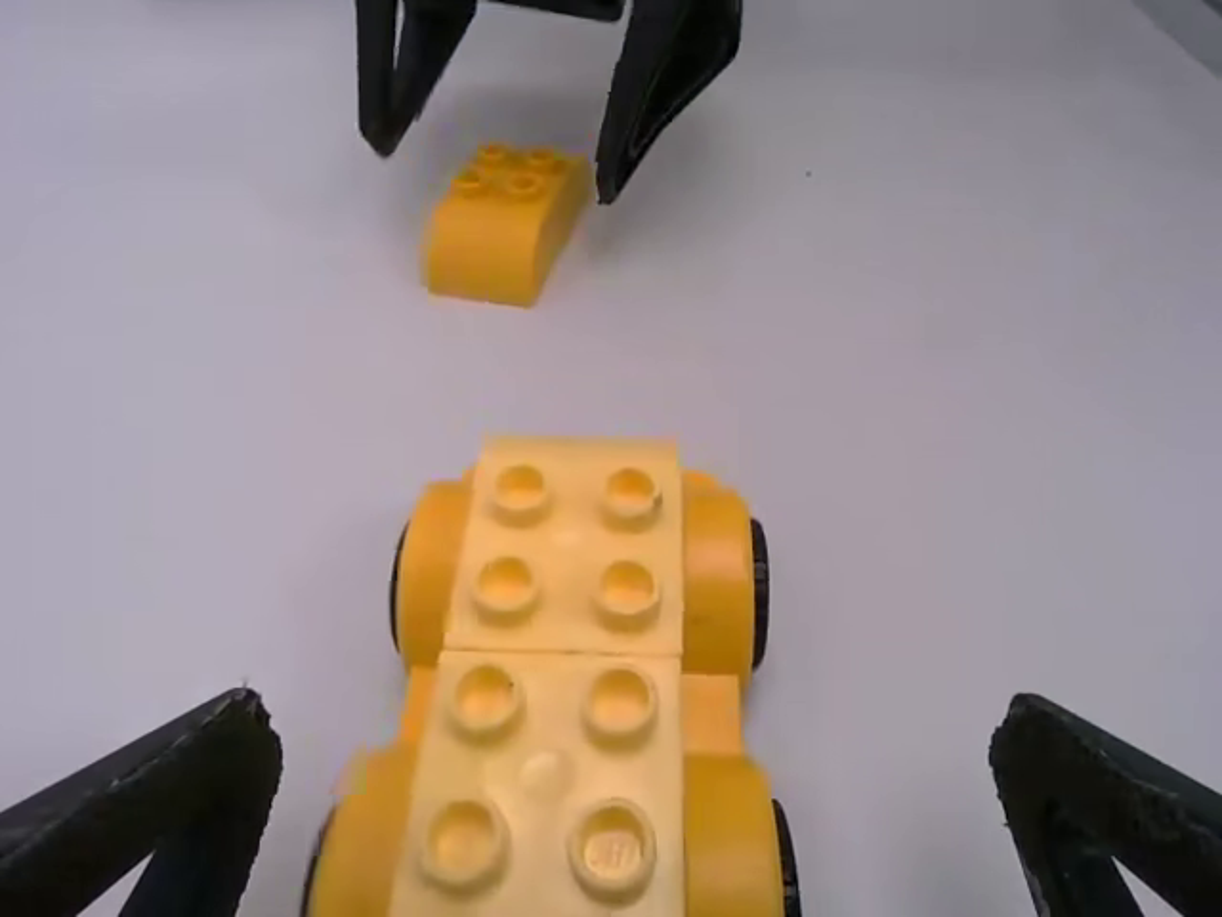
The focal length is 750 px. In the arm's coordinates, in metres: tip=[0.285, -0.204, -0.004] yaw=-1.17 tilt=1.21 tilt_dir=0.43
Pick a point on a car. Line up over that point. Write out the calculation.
Car: pixel (564, 652)
Where the gripper would land: (631, 736)
Gap right in the picture ≈ -0.008 m
Gap up in the picture ≈ 0.009 m
Picture right, in the arm's axes = (cos(yaw), sin(yaw)) = (cos(-1.17), sin(-1.17)) = (0.390, -0.921)
Picture up, in the arm's axes = (-sin(yaw), cos(yaw)) = (0.921, 0.390)
Move = gap right × picture right + gap up × picture up = -0.008 × (0.390, -0.921) + 0.009 × (0.921, 0.390) = (0.005, 0.011) m
Goal = tip + move = (0.285, -0.204) + (0.005, 0.011) = (0.290, -0.193) m
Length of the move = √(0.005² + 0.011²) = 0.012 m
Lined up already (within 0.02 m)? 0.012 < 0.02, so yes
